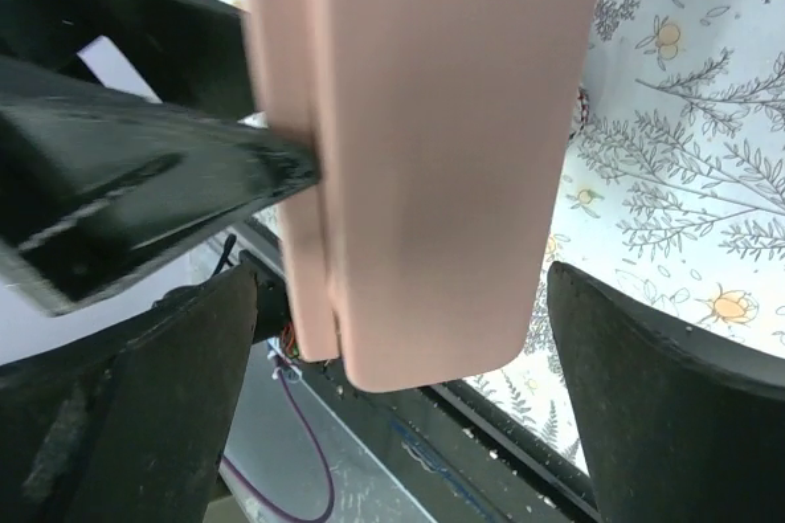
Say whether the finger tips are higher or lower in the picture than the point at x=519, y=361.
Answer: higher
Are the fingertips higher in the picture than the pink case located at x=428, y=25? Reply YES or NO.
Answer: NO
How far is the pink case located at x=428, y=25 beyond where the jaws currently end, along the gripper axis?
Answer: around 0.025 m
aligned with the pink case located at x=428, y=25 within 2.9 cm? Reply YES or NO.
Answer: NO
